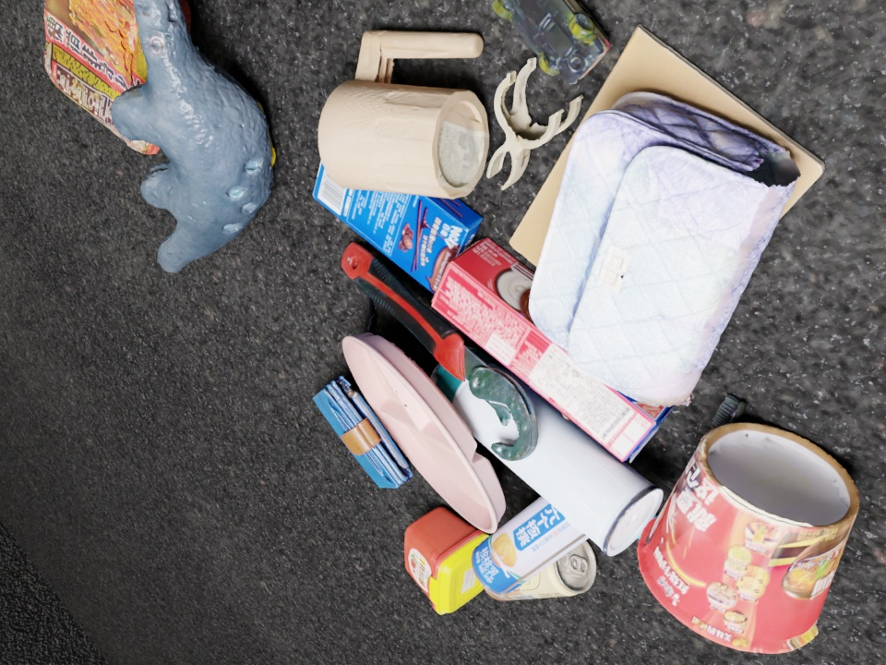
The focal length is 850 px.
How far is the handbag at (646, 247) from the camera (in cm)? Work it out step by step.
Edges: (710, 112), (581, 369)
Physical span parallel to the image plane ≈ 19.2 cm
Span in pixels = √((710 − 581)² + (369 − 112)²) = 288 px
Distance = focal length × physical span ÷ span in pixels = 850 × 19.2 ÷ 288 = 56.7 cm
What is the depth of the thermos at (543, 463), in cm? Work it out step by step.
Edges: (435, 368), (644, 528)
Physical span parallel to the image plane ≈ 22.4 cm
Span in pixels = √((644 − 435)² + (528 − 368)²) = 263 px
Distance = focal length × physical span ÷ span in pixels = 850 × 22.4 ÷ 263 = 72.4 cm
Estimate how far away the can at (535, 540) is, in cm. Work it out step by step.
Edges: (477, 576), (565, 517)
Physical span parallel to the image plane ≈ 9.6 cm
Span in pixels = √((565 − 477)² + (576 − 517)²) = 106 px
Distance = focal length × physical span ÷ span in pixels = 850 × 9.6 ÷ 106 = 77.0 cm
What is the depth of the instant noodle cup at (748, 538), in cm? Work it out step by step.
Edges: (783, 430), (713, 642)
Physical span parallel to the image plane ≈ 15.9 cm
Span in pixels = √((783 − 713)² + (642 − 430)²) = 223 px
Distance = focal length × physical span ÷ span in pixels = 850 × 15.9 ÷ 223 = 60.6 cm
